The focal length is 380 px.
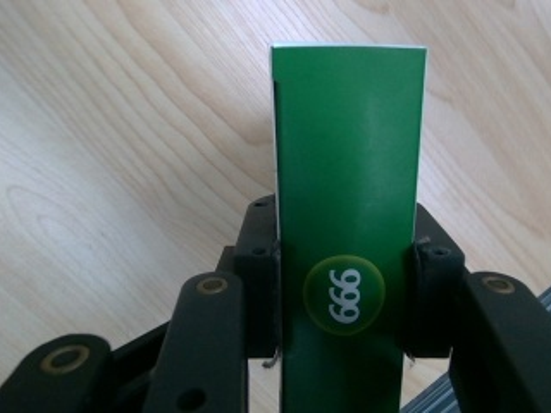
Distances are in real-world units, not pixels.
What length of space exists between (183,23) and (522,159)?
0.716ft

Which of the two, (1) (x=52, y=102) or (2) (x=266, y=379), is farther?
(2) (x=266, y=379)

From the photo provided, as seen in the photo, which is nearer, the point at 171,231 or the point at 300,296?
the point at 300,296

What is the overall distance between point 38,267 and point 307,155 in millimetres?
212

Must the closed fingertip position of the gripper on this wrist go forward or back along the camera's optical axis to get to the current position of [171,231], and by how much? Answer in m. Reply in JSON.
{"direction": "forward", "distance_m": 0.113}

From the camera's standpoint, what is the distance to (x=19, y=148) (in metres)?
0.211

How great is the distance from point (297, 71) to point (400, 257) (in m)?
0.044

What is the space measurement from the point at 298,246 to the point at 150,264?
169mm

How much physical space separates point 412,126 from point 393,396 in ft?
0.207

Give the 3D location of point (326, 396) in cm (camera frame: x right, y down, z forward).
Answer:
(1.2, 4.5, 8.8)

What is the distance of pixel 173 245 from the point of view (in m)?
0.226

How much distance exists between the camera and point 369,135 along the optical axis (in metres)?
0.073

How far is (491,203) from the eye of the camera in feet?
0.759

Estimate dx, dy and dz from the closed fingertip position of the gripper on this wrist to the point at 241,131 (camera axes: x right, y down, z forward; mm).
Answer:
(-36, -49, 103)

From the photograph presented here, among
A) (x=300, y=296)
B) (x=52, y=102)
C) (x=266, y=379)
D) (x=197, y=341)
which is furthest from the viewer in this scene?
(x=266, y=379)

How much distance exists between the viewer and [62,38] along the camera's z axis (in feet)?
0.660

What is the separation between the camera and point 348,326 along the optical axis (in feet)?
0.273

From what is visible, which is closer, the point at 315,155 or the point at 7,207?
the point at 315,155

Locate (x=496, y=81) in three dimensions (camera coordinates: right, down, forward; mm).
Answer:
(134, -76, 216)

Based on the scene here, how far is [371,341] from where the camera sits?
8.4cm

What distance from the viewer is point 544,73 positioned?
0.710ft

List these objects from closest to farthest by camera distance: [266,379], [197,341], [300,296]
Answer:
[197,341] → [300,296] → [266,379]

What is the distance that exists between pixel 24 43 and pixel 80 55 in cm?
2.7

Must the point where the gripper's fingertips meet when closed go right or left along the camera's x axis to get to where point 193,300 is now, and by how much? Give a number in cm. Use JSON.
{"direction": "left", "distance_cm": 3.2}

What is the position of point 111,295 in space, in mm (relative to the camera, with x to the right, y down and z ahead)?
(-97, 53, 230)

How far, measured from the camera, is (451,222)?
23.2 centimetres

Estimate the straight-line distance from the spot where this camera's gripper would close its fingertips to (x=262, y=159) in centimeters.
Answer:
11.5
